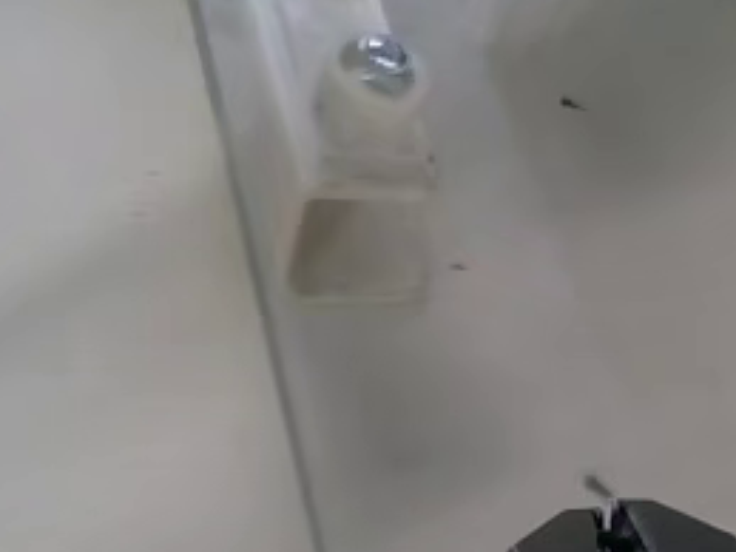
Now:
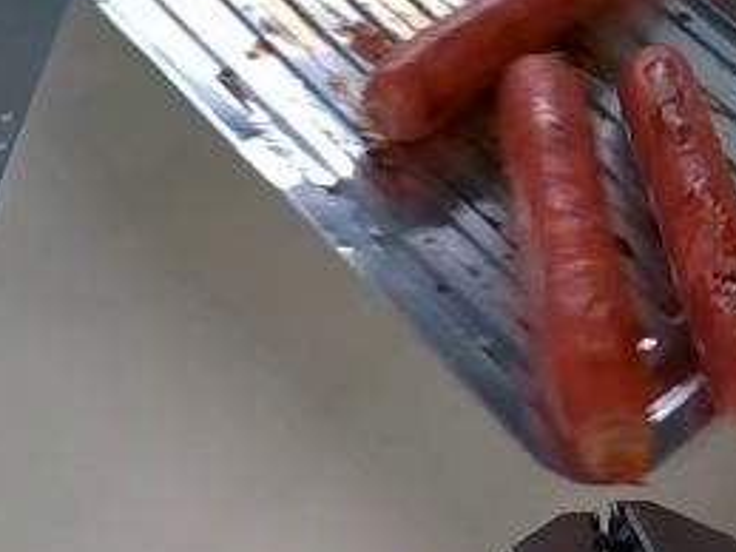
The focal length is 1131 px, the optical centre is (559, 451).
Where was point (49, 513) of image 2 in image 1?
out of view
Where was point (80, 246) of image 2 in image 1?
out of view
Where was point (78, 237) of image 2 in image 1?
out of view
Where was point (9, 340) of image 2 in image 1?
out of view
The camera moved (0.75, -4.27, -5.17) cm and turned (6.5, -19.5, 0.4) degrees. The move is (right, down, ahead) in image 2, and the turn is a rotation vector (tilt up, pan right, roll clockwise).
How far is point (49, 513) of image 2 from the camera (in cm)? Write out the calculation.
Same point in image 1: out of view, so can't triangulate
Depth ≈ 21.6 cm
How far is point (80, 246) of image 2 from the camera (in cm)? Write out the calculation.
Same point in image 1: out of view, so can't triangulate
Depth ≈ 25.8 cm
